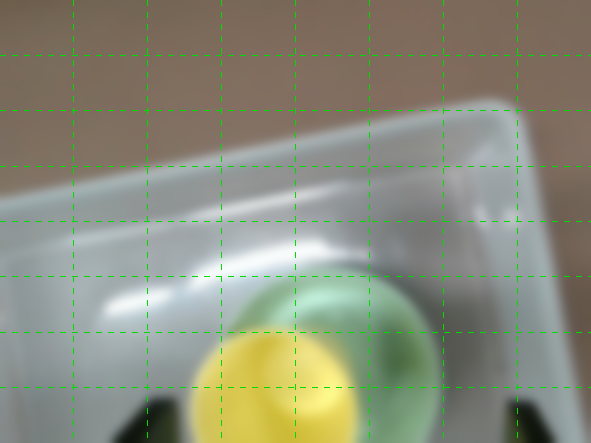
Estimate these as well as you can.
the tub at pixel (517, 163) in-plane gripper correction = Right: 7.2 cm, up: 8.2 cm.
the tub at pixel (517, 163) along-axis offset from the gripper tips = 8.9 cm.
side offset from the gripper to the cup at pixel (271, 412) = Left: 5.0 cm.
